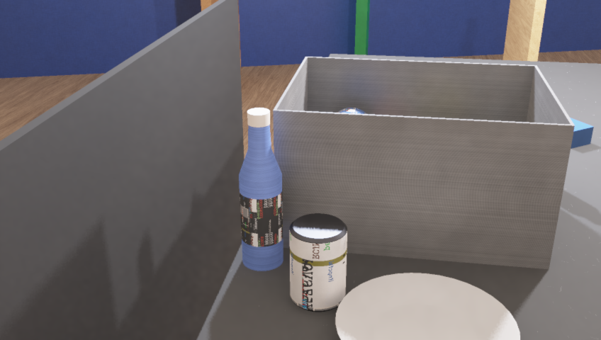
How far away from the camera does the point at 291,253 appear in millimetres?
840

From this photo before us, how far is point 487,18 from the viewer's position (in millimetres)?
4683

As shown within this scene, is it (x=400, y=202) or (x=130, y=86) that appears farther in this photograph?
(x=130, y=86)

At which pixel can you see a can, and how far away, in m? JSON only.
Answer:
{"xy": [317, 261], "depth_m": 0.818}

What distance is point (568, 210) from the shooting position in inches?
43.72

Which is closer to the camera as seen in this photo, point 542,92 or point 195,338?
point 542,92

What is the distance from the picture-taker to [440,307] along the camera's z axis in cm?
85.6

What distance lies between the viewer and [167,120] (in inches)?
59.58

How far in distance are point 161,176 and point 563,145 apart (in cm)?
91.4

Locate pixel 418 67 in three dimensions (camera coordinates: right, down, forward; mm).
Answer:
(207, -180, 1155)

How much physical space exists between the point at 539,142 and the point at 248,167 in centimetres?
38.9

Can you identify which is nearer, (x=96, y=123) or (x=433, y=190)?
(x=433, y=190)

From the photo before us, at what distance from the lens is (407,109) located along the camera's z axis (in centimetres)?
118.9

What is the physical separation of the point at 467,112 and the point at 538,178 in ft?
1.00

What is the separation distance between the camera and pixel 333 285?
2.754 feet

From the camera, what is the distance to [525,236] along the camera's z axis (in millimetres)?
931

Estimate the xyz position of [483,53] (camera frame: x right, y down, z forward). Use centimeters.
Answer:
(133.3, -84.8, 478.5)

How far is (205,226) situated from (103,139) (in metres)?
0.72
